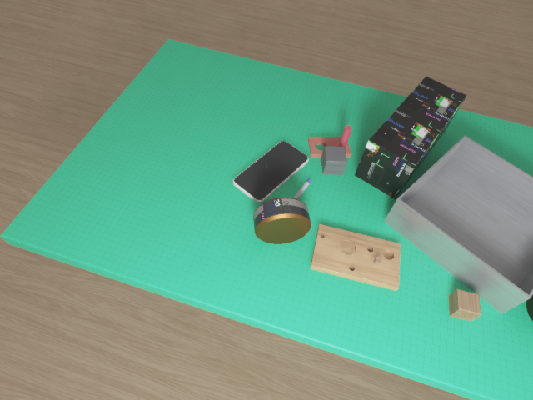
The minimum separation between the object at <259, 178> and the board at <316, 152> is 7mm.
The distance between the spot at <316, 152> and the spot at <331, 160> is 54mm.
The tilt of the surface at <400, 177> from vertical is 0 deg.
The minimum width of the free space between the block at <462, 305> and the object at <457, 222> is 19mm.
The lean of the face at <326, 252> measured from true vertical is 90 deg.
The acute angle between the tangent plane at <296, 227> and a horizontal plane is 90 deg.
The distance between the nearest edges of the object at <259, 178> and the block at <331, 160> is 23mm.
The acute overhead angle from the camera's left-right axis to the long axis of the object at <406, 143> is 52 deg.
